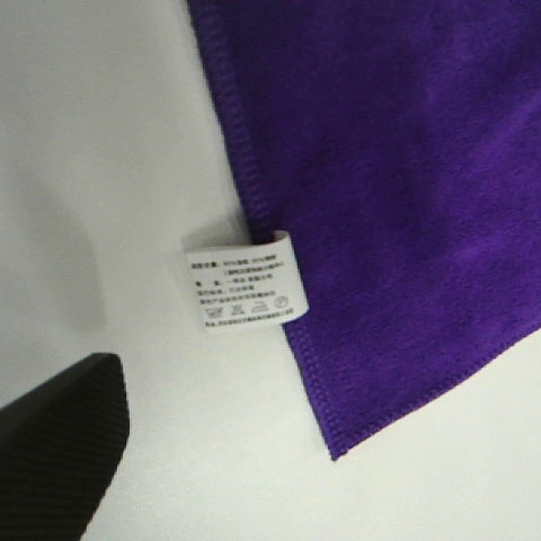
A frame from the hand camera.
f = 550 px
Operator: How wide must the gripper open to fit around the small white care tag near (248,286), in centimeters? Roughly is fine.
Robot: ~3 cm
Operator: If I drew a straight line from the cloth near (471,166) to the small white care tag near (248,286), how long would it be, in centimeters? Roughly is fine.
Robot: ~8 cm
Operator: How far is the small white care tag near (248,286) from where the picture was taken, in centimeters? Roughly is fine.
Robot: ~15 cm
